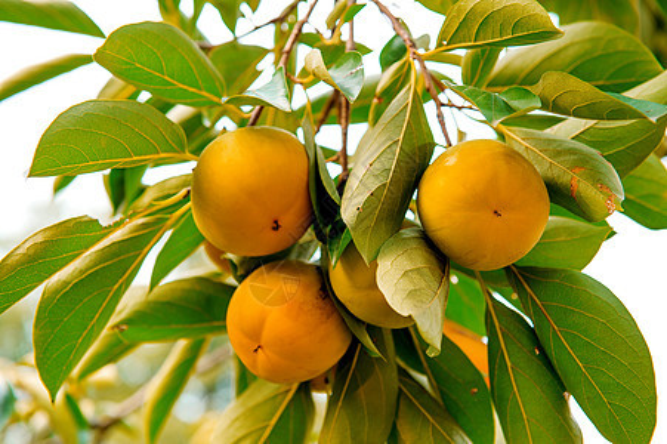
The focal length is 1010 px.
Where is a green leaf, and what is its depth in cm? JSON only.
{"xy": [85, 304], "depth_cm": 60.6}
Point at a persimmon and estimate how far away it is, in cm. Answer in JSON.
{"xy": [482, 204], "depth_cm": 51.0}
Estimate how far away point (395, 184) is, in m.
0.52
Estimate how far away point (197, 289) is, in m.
0.68
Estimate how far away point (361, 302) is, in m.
0.54
